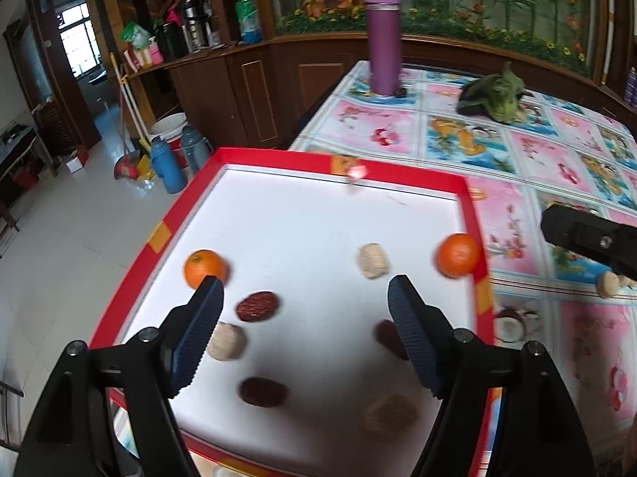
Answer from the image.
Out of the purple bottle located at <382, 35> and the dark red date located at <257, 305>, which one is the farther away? the purple bottle
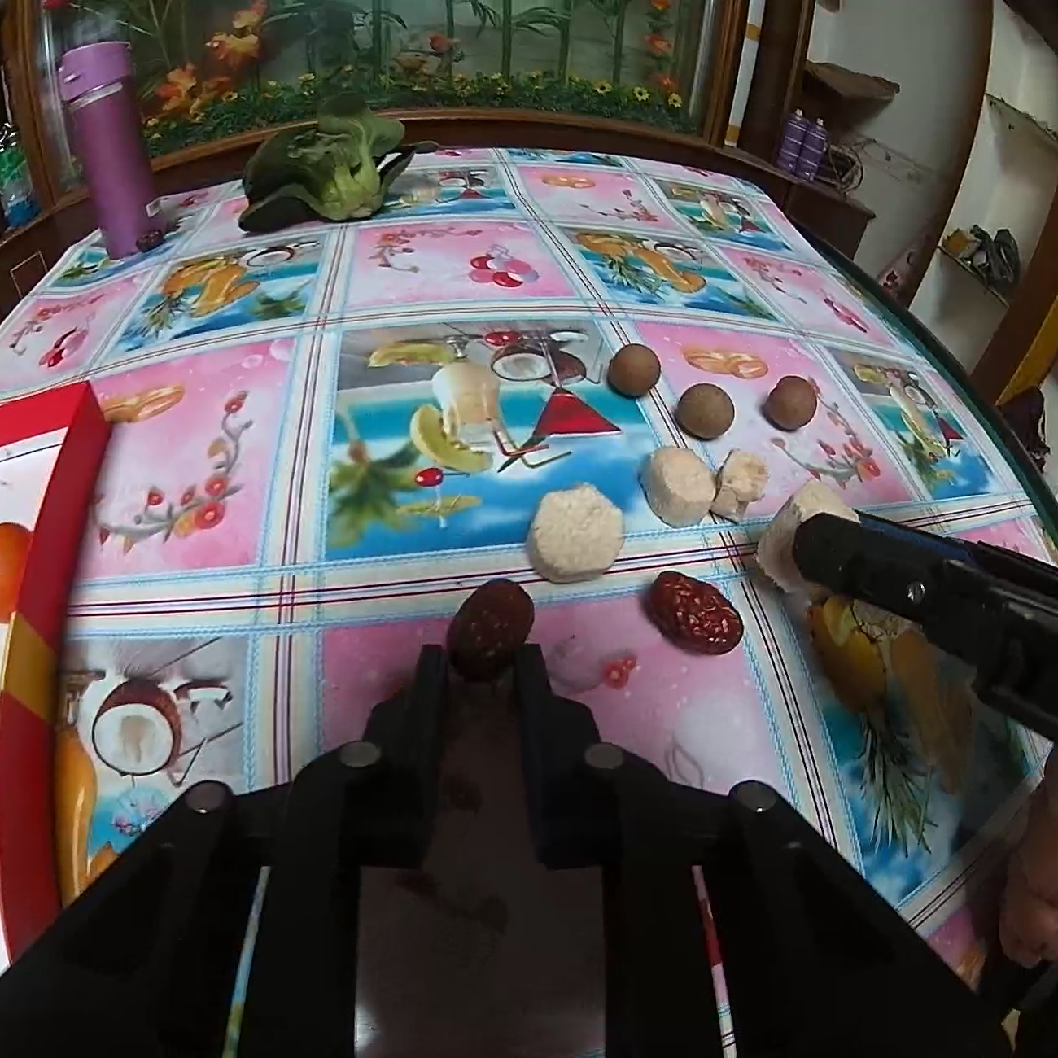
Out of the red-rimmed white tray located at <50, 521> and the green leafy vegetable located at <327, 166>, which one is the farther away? the green leafy vegetable
